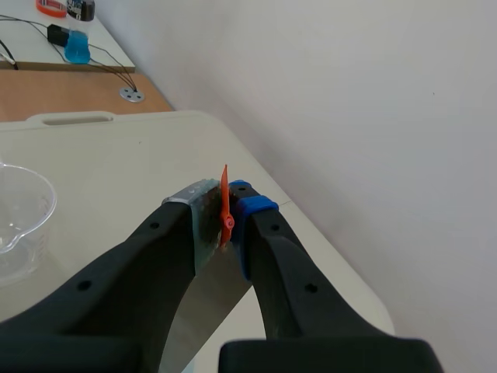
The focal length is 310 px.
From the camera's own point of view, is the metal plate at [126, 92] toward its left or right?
left

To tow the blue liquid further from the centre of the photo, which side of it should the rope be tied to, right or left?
left

